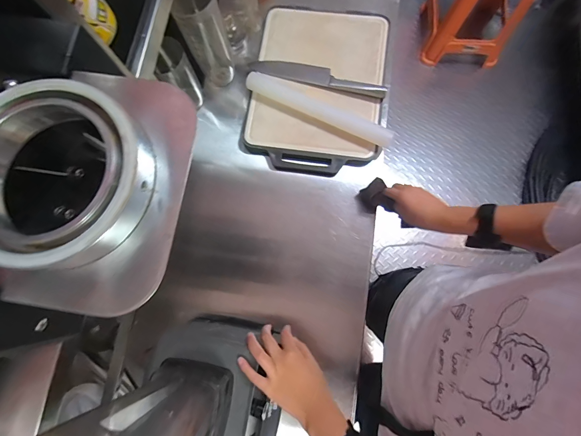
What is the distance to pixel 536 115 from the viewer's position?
1464 millimetres

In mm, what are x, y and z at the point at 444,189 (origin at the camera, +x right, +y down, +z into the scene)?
(728, -135, 1443)

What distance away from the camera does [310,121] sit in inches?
27.05

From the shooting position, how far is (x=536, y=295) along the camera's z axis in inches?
10.61

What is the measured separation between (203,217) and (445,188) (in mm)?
1115

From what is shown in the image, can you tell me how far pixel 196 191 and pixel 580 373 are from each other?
0.952 metres

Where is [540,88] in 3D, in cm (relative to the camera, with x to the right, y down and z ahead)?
(122.0, -63.2, 148.4)

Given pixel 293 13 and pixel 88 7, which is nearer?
pixel 88 7

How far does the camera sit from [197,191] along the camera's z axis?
0.991m

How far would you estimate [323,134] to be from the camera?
0.681 metres

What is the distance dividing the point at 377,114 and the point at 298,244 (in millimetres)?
571

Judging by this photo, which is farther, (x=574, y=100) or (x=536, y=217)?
(x=574, y=100)

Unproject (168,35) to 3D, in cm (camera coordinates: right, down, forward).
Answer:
(-23.5, -35.1, 58.6)

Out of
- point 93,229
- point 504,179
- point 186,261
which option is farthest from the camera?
point 504,179

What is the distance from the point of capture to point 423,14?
5.223ft

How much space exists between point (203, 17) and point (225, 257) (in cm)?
72.4

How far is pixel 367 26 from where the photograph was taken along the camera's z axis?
0.739 meters

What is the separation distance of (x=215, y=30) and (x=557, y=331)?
699 millimetres

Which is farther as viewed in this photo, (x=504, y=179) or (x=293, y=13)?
(x=504, y=179)

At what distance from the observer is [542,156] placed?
138.3 centimetres

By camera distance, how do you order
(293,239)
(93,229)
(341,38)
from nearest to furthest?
(93,229) → (341,38) → (293,239)

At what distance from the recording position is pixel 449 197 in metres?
1.428

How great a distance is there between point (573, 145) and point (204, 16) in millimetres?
1589
